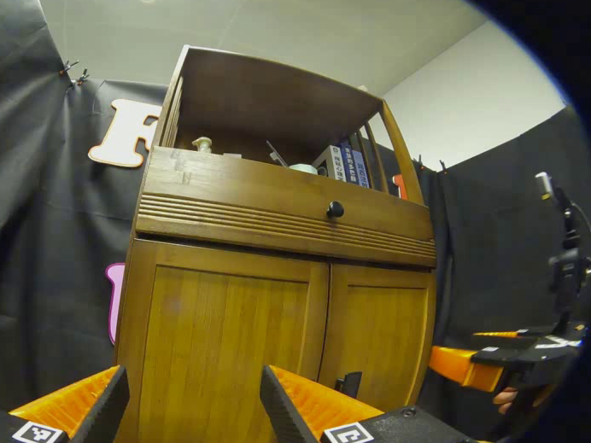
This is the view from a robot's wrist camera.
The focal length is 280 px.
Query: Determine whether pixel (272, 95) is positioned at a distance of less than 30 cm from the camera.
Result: no
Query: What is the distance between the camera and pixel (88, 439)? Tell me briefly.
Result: The distance from the camera to pixel (88, 439) is 4 cm.
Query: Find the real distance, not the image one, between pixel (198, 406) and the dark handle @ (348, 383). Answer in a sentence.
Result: In the real scene, pixel (198, 406) and the dark handle @ (348, 383) are separated by 20 cm, point to point.
